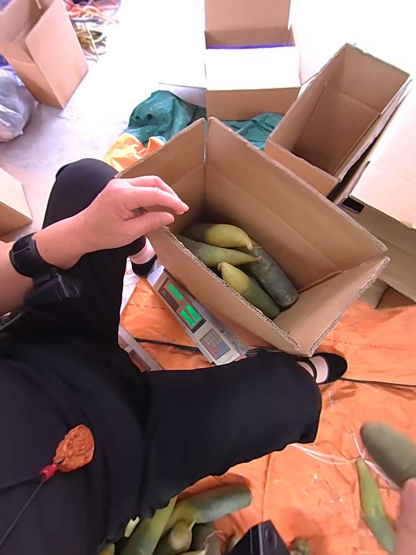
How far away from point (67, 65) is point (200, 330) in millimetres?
1270

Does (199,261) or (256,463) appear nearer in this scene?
(199,261)

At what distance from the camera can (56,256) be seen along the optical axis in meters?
0.27

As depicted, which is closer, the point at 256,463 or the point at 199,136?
the point at 199,136

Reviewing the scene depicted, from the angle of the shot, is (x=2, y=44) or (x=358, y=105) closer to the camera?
(x=358, y=105)

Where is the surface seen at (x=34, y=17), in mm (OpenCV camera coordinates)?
(-671, -1004, 845)

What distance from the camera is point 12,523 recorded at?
14.8cm

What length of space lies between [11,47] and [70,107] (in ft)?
0.75

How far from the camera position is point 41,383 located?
242mm

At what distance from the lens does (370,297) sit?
2.414ft

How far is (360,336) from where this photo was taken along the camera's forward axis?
0.68m

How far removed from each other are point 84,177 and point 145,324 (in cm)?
47.0

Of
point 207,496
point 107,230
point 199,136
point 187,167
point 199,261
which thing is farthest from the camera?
point 207,496

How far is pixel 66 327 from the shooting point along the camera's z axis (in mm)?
358

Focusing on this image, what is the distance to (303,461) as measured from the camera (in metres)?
0.63

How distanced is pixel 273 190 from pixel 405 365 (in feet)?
2.29

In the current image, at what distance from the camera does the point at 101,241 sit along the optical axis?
0.26m

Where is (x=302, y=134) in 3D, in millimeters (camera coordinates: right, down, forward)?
(324, -491, 754)

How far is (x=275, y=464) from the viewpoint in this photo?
0.63 m

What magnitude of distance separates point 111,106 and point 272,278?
44.85 inches

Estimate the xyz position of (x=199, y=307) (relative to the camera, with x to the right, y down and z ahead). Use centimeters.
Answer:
(-2.3, 8.7, 62.3)

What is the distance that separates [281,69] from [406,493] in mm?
1268

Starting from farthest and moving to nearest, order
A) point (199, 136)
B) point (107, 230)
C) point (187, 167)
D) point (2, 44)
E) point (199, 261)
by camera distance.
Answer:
1. point (2, 44)
2. point (187, 167)
3. point (199, 136)
4. point (199, 261)
5. point (107, 230)
